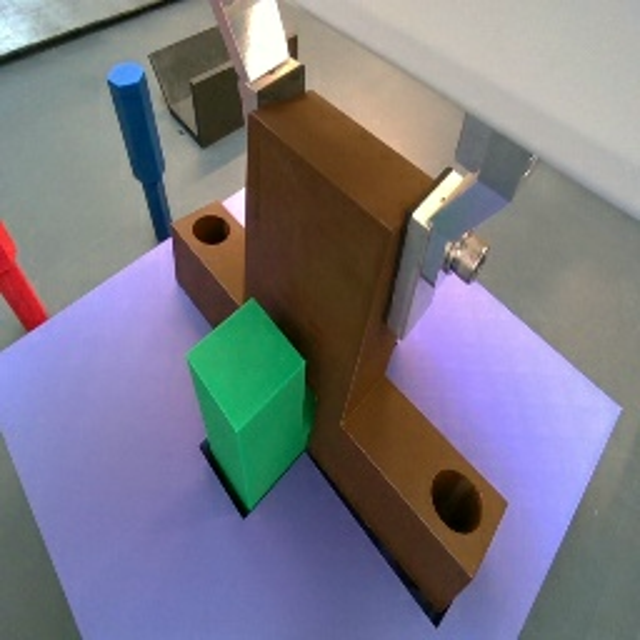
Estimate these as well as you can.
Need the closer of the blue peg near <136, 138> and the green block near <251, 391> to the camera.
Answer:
The closer one is the green block.
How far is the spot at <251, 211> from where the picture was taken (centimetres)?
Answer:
Looks like 15.1 centimetres.
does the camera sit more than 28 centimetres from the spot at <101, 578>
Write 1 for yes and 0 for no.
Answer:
0
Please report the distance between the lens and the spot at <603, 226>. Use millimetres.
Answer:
346 millimetres.
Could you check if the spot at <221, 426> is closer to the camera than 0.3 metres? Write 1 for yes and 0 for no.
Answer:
1
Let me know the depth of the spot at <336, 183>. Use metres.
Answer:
About 0.117 metres from the camera.
